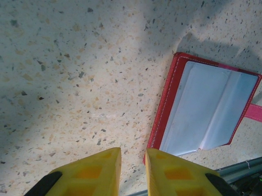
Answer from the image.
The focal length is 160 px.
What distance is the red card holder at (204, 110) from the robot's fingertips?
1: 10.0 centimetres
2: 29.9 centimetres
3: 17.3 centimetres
1: 10.0 centimetres

